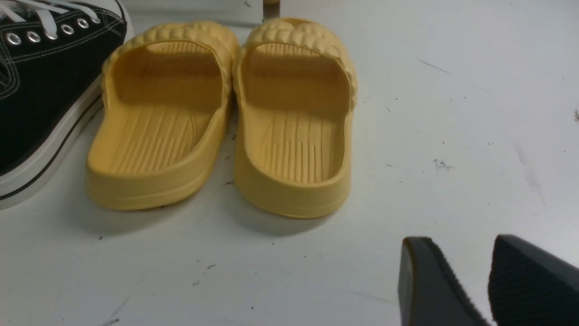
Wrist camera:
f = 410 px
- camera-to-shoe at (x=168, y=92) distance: 34.0 cm
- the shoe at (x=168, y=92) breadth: 9.3 cm
